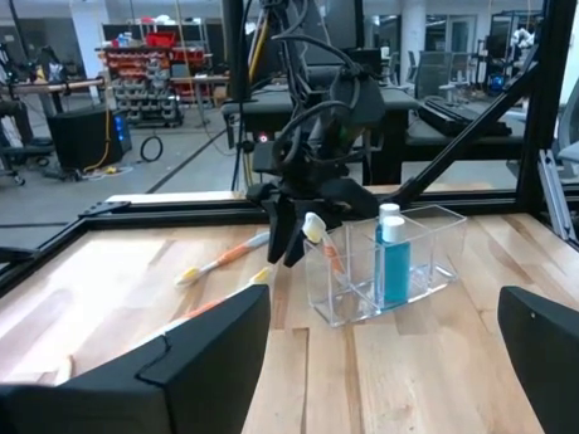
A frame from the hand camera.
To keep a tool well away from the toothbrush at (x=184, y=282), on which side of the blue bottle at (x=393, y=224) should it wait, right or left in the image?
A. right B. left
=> A. right
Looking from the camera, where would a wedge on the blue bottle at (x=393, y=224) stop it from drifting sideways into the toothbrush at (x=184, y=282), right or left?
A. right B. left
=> B. left
